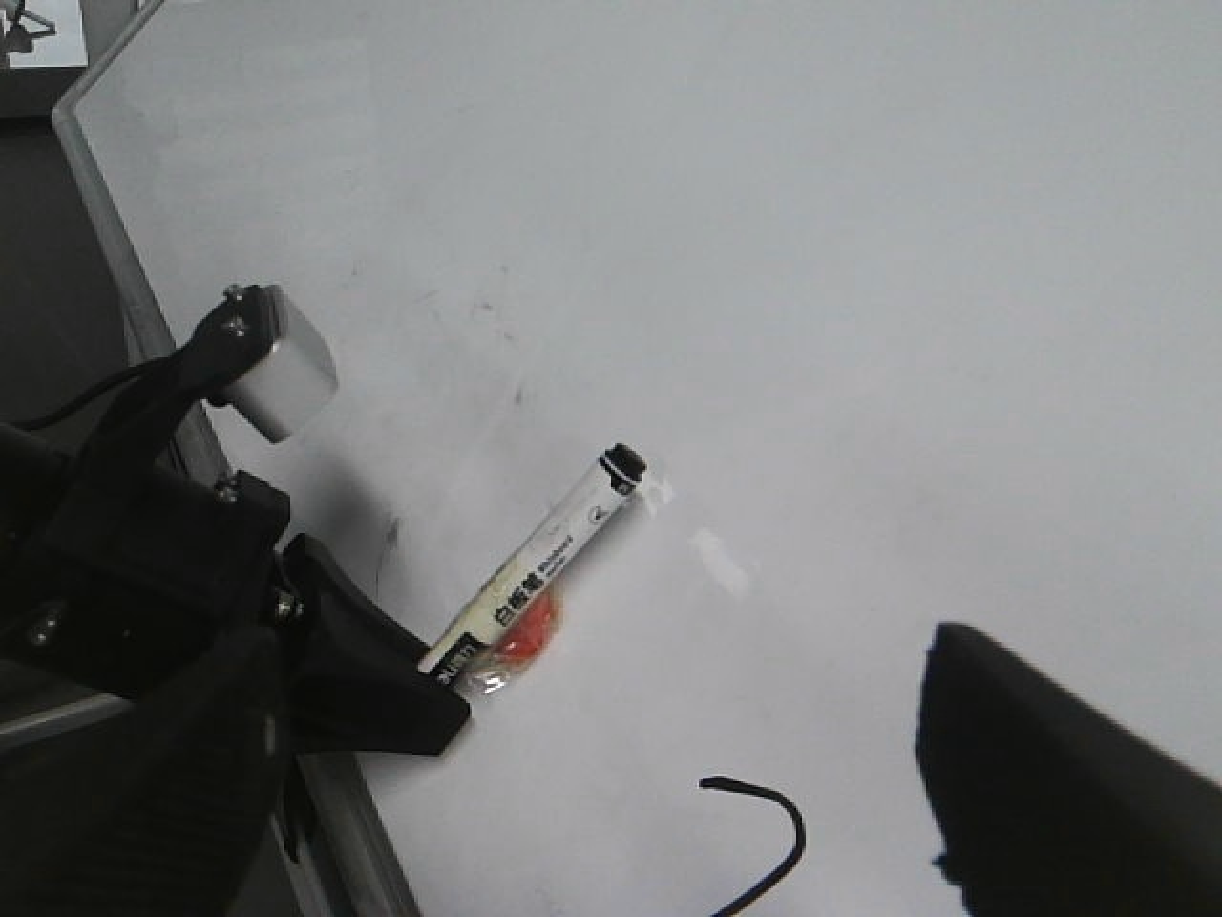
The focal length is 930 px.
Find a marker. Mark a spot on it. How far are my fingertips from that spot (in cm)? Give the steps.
Where the fingertips would meet: at (624, 692), depth ≈ 11.7 cm
Marker: at (604, 488), depth ≈ 29.6 cm
Ahead = object depth - fingertip depth = 29.6 - 11.7 = 17.9 cm
Right of the fingertips ≈ -0.5 cm
Down from the fingertips ≈ -1.6 cm
Distance = √(ahead² + right² + down²) = √(17.9² + (-0.5)² + (-1.6)²) = 18.0 cm
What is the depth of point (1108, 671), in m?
0.227
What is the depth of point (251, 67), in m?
0.566
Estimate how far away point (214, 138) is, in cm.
56.0
